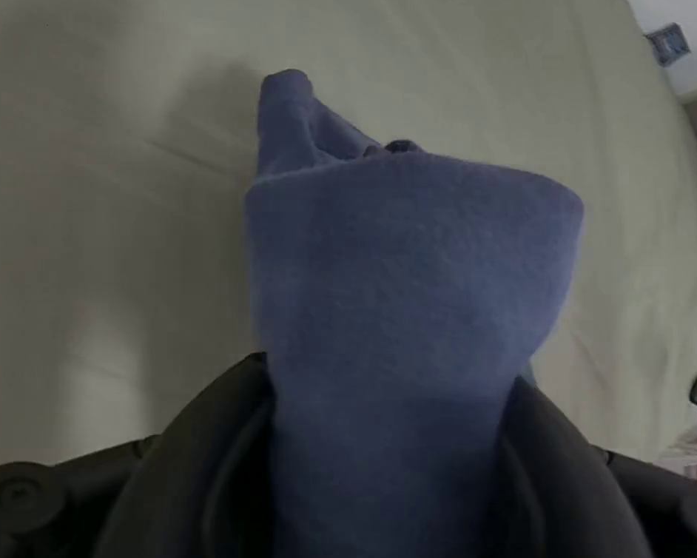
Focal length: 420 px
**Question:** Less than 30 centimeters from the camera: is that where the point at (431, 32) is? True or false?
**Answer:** True.

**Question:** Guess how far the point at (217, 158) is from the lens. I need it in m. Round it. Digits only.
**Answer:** 0.15

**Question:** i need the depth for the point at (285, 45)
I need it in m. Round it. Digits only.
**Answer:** 0.17

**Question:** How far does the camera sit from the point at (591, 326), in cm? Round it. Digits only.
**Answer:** 36

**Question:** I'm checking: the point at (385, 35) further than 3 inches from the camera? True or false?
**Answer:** True.

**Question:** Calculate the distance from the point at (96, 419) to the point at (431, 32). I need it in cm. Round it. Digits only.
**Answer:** 28

